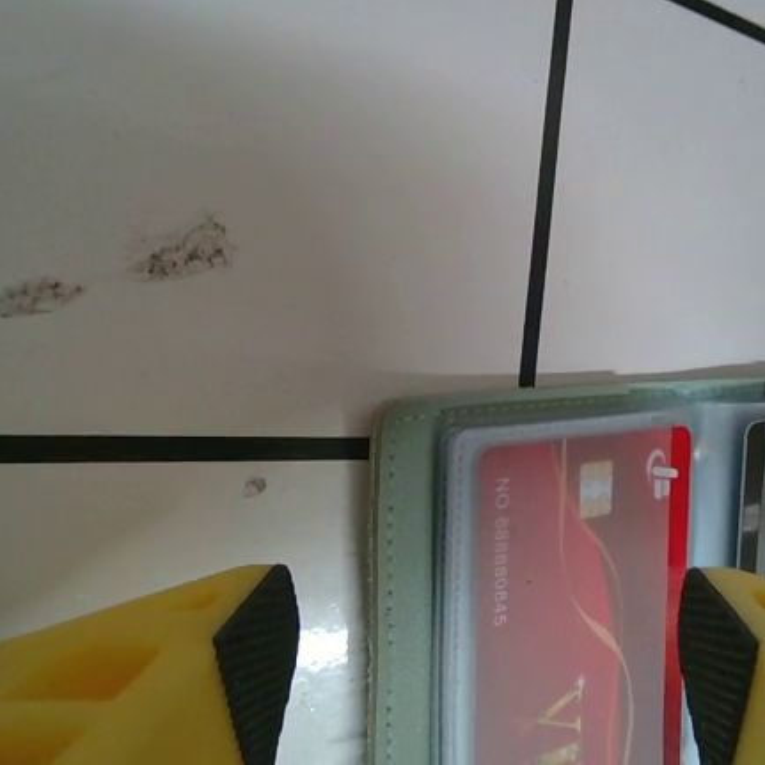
(1) Give the horizontal offset in the image from the fingertips to the red card at 581,515. Roughly is fine.
Solution: right: 2 centimetres
(2) How far are the gripper fingertips from the sage-green folding card holder at 412,426? Roughly is fine.
Solution: 4 centimetres
